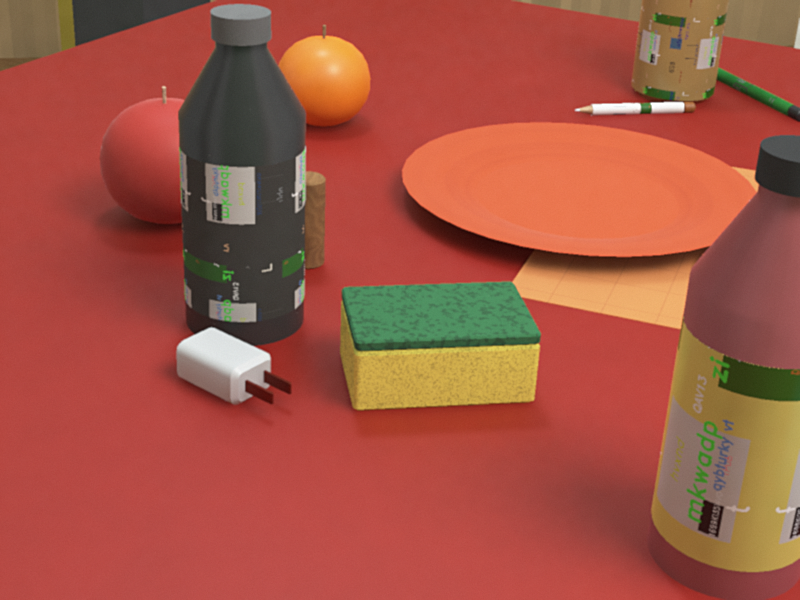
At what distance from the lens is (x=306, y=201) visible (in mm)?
749

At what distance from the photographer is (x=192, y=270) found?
2.213ft

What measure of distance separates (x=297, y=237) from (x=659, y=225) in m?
0.28

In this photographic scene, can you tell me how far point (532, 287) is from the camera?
760 mm

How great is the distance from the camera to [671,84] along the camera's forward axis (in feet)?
3.52

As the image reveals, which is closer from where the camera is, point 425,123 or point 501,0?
point 425,123

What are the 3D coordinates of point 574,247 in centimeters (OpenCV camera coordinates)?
(10.7, -3.2, 78.1)

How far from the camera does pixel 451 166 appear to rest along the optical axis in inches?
35.55

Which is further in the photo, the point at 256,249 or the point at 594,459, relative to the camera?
the point at 256,249

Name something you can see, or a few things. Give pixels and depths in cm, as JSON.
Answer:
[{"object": "bottle", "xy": [243, 186], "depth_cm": 64.1}, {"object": "plate", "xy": [577, 188], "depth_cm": 89.4}]

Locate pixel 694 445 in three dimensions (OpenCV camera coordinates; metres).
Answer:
(0.114, 0.056, 0.495)

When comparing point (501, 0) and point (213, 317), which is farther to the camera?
point (501, 0)

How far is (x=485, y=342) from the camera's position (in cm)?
62.1

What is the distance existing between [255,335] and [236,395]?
0.06 meters

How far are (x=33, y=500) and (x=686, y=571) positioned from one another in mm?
278

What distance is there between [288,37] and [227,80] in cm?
61.1

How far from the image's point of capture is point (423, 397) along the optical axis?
0.63m

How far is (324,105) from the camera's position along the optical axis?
96.6cm
